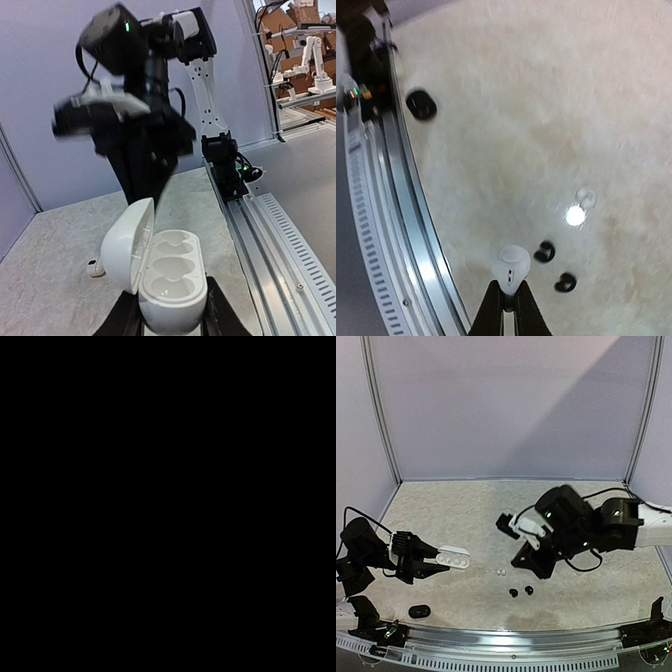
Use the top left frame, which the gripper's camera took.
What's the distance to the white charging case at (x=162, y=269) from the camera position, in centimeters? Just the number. 8.4
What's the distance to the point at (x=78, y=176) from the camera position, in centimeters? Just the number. 88.7
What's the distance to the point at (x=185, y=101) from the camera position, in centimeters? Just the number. 78.2
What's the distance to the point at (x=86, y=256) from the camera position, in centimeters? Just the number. 54.4
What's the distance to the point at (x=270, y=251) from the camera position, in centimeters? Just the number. 39.0
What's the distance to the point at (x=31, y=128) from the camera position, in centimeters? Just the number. 81.1
